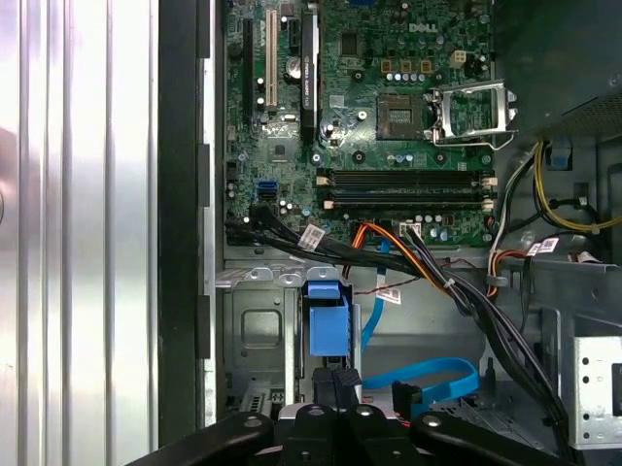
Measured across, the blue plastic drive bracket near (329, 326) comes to two centimetres.
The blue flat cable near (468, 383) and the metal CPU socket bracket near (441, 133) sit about twenty-four centimetres from each other.
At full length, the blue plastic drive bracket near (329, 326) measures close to four centimetres.
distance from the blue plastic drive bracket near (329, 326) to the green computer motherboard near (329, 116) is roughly twenty-one centimetres
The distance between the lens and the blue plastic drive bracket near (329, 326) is twenty-one centimetres.
